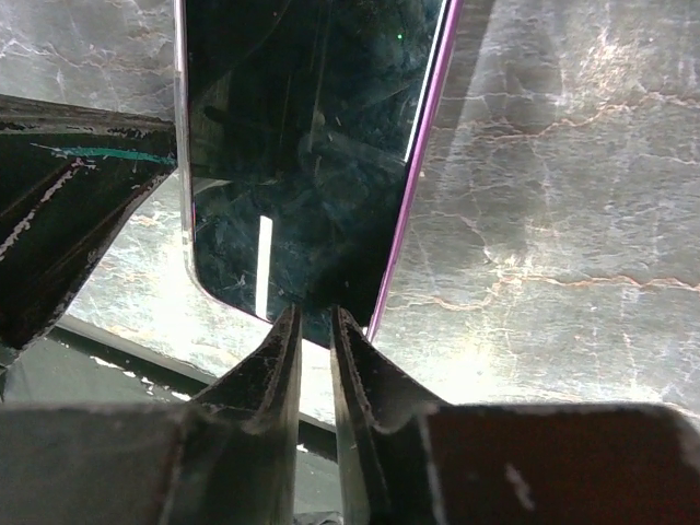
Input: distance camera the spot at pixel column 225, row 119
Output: 13.2 centimeters
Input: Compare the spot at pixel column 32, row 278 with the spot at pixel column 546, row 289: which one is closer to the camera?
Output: The spot at pixel column 32, row 278
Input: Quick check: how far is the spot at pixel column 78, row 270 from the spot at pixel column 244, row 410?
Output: 8.6 centimeters
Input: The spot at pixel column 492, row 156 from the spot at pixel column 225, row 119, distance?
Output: 7.5 centimeters
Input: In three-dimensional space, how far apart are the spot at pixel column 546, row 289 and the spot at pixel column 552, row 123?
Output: 5.1 centimeters
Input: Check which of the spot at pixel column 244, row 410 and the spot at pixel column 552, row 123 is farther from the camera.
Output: The spot at pixel column 552, row 123
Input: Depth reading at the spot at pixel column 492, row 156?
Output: 13.2 centimeters
